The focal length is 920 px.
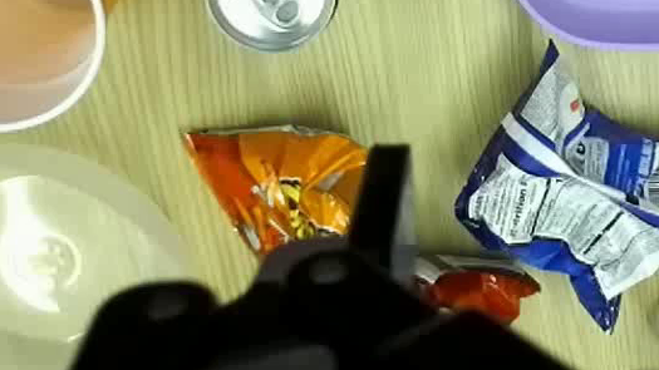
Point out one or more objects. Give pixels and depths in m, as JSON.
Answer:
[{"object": "blue snack bag", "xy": [588, 197], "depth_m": 0.488}]

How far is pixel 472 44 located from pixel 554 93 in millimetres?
64

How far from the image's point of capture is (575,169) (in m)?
0.470

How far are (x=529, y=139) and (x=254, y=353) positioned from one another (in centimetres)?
37.2

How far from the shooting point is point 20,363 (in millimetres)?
582

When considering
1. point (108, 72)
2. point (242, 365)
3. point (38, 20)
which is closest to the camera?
point (242, 365)

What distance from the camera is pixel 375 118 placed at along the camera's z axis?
52.3cm

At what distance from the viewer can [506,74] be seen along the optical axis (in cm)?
50.9

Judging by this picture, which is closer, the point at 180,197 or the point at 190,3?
the point at 190,3

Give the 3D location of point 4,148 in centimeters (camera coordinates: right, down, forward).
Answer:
(-15.7, -2.0, 48.6)

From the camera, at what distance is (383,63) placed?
509mm

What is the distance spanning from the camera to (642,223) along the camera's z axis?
1.596ft

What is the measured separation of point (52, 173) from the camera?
1.725 feet

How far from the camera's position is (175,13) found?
1.644 feet

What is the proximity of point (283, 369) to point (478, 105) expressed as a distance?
0.424 meters

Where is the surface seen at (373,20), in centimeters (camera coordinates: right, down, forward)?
(2.4, -9.0, 49.8)

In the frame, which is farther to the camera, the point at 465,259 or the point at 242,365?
the point at 465,259

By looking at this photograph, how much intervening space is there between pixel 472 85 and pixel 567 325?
0.174m
